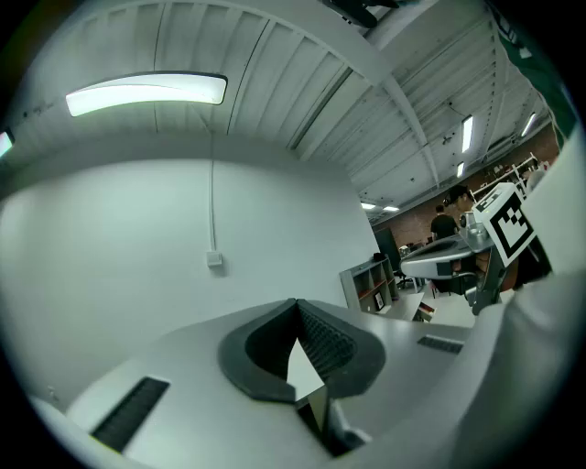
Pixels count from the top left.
The spot at pixel <305, 218> is how far from the camera? Answer in mm.
Roughly 1236 mm
How far away does the spot at pixel <182, 146> sit from the point where this was shot? Answer in mm.
Roughly 859 mm
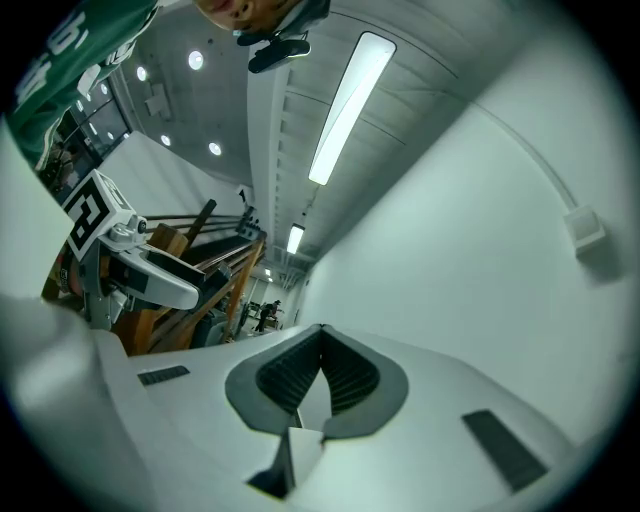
The spot at pixel <277, 201> is how far from the camera? Answer in mm.
Roughly 2211 mm
How far away does the spot at pixel <201, 191> sit from the point where this was shot? Answer in mm.
Roughly 2295 mm
